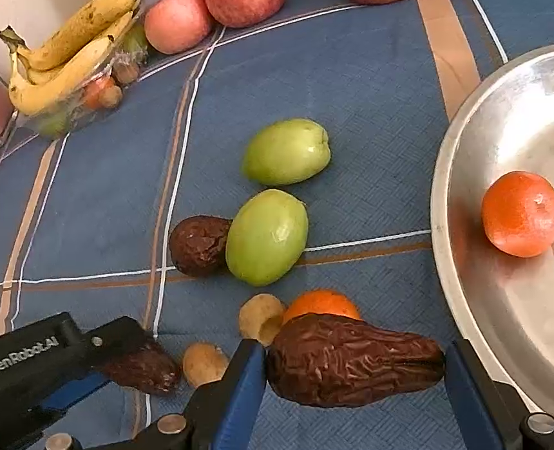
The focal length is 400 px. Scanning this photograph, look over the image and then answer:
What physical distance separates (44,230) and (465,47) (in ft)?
1.291

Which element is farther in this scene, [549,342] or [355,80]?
[355,80]

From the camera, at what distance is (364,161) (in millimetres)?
219

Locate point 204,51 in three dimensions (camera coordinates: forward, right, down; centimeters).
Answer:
(35.3, -7.5, -16.7)

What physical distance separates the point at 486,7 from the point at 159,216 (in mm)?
288

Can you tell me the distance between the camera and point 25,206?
0.395 metres

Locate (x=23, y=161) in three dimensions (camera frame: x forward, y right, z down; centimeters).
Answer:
(45.8, -35.3, -8.9)

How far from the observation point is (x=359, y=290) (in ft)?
0.620

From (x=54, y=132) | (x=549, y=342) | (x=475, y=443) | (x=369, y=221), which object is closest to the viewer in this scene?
(x=475, y=443)

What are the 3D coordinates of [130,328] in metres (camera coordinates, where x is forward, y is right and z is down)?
(0.198, -0.081, 0.053)

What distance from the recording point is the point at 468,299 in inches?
5.40

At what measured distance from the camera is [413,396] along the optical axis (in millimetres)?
155

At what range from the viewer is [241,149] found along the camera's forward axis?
26.6 centimetres

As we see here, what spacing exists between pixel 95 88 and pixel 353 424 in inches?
15.11

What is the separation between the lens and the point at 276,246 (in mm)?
191

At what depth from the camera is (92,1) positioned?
1.074 ft

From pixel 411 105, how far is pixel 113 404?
266 millimetres

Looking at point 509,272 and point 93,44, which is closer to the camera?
point 509,272

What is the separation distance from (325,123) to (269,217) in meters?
0.086

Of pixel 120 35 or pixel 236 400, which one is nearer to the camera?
pixel 236 400

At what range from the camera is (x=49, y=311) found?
0.958ft

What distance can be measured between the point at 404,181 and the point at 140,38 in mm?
332

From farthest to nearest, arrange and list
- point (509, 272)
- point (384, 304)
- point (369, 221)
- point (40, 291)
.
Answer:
1. point (40, 291)
2. point (369, 221)
3. point (384, 304)
4. point (509, 272)
